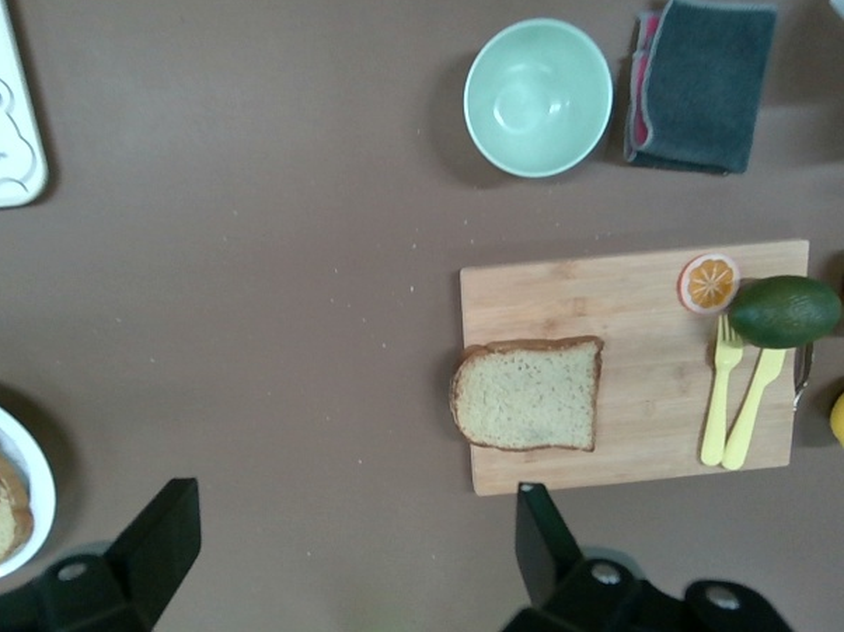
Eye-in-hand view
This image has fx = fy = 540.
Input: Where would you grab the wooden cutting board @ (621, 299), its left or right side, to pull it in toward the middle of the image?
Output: Left
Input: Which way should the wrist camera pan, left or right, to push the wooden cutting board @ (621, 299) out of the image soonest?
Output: Left
